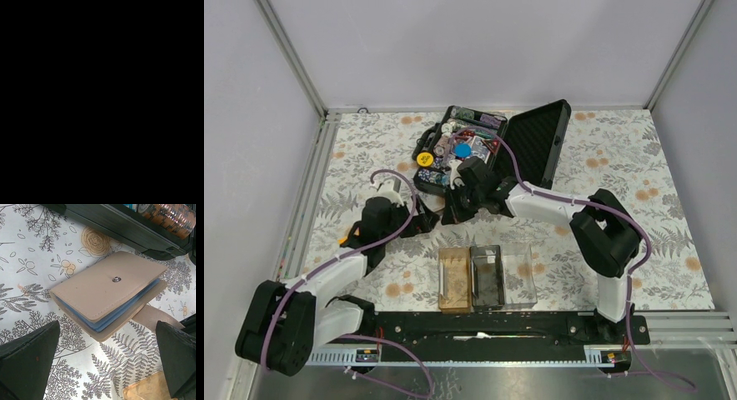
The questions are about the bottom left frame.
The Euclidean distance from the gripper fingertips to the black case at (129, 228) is 112 mm.
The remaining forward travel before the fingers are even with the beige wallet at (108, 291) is 30 mm.
